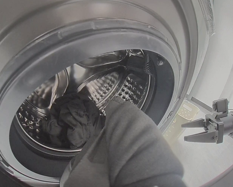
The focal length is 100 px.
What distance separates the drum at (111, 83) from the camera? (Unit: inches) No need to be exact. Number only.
20
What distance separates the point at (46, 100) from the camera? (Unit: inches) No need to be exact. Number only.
14
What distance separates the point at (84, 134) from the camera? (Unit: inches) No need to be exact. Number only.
11
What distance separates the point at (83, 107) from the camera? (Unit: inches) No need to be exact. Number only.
13
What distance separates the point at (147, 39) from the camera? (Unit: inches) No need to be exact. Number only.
3
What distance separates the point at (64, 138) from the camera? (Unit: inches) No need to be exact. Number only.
11
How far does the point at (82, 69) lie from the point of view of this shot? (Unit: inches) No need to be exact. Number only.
14
